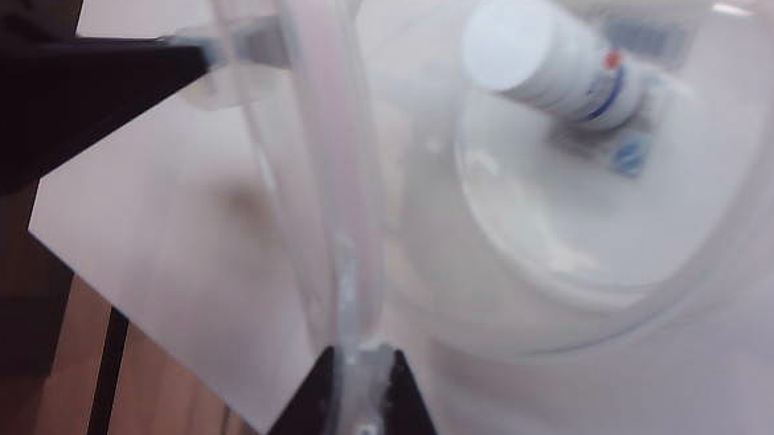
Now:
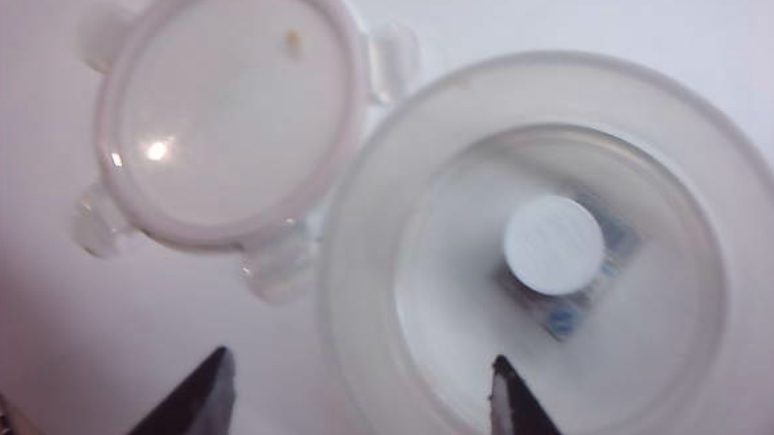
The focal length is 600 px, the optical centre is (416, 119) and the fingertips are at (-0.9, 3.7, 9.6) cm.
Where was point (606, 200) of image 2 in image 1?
[638, 10]
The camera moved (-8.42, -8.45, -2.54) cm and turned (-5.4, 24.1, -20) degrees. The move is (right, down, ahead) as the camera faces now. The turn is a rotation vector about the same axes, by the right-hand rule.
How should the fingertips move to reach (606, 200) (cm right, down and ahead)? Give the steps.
Same point in image 1: (638, 10)
Lens distortion: small
With the camera's turn undone = (638, 10) rotated by (5.4, -24.1, 20) degrees = (414, -3)
Shift in y = -3 − 200 = -203 px
Pixels from centre = -3 − 119 = -122 px
Depth = (focal length × move down − pixels from centre × move ahead) ÷ shift = (600 × (-8.45) − (-122) × (-2.54)) ÷ (-203) = (-5070 − 309.88) ÷ (-203) = -5379.88 ÷ (-203) = 26.5 cm
Right of the camera = (x − centre x) × depth ÷ focal length = (606 − 416) × 26.5 ÷ 600 = 8.4 cm
Down from the camera = (y − centre y) × depth ÷ focal length = (200 − 119) × 26.5 ÷ 600 = 3.6 cm
From the fingertips = (right, down, depth) − fingertips = (8.4, 3.6, 26.5) − (-0.9, 3.7, 9.6) = (9.3, -0.1, 16.9) cm
Between the fingers? no
